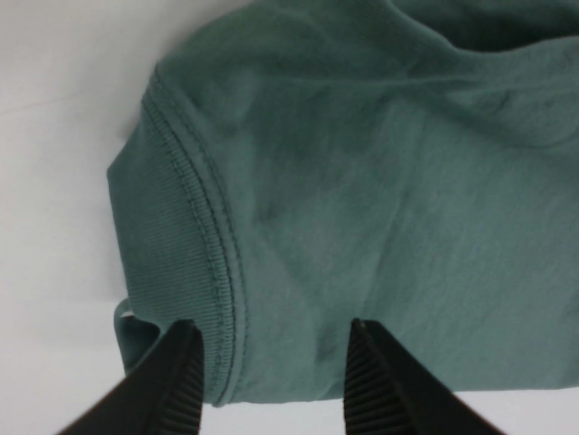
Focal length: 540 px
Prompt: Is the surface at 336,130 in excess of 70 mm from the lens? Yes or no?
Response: Yes

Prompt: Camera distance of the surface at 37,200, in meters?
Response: Approximately 0.151 m.

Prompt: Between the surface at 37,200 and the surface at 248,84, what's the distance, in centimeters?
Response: About 6.8 cm apart.

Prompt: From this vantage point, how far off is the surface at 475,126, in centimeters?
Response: The surface at 475,126 sits about 16.5 cm away.

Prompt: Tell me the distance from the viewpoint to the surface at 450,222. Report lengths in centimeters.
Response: Approximately 17.6 cm.

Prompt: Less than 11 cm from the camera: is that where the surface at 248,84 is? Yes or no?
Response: No

